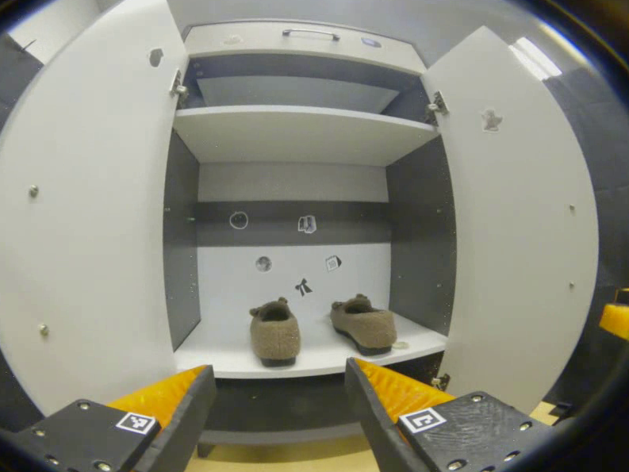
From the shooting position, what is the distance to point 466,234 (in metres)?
0.383

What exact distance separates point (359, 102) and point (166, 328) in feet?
2.364

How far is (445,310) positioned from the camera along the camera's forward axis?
0.443 m

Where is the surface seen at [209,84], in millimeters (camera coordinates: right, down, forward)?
(-234, -421, 470)

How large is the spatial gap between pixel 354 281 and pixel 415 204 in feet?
0.903

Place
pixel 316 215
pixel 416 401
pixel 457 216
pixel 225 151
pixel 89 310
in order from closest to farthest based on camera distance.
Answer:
1. pixel 416 401
2. pixel 89 310
3. pixel 457 216
4. pixel 225 151
5. pixel 316 215

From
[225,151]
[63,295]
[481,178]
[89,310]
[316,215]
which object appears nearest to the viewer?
[63,295]

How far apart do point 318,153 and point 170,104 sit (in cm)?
36.0

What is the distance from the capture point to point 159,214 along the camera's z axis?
323 mm

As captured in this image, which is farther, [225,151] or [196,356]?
[225,151]

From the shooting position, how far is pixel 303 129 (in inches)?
18.13

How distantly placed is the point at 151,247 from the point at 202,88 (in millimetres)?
479

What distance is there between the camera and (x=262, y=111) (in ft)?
1.260

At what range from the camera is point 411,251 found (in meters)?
0.587

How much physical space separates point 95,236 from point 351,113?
0.441m

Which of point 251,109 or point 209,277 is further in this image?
point 209,277

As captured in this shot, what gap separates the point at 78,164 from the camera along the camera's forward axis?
0.131 meters

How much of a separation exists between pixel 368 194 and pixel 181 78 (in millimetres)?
552

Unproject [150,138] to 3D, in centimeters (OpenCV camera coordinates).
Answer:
(-21.4, -15.3, 26.5)

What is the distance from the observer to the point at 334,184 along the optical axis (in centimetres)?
65.7

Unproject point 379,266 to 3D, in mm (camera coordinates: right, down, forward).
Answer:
(182, 95, 682)

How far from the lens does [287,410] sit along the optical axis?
43.5 cm

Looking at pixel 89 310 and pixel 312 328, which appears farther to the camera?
pixel 312 328
